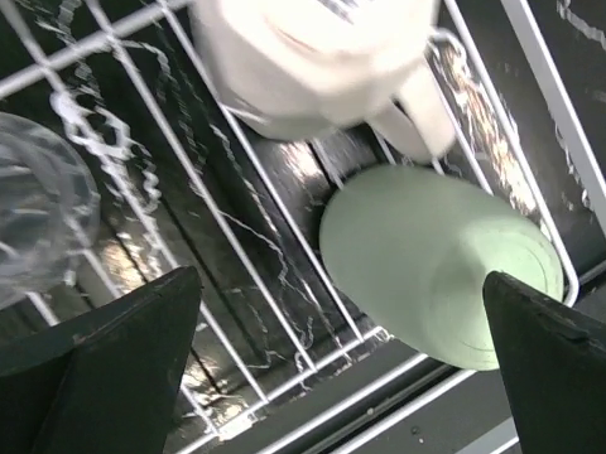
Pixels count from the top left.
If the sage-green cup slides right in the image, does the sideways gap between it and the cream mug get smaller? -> no
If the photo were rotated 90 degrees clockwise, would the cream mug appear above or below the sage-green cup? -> above
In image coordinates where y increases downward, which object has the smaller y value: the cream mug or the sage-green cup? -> the cream mug
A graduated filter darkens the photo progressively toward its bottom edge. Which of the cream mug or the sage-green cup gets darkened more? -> the sage-green cup
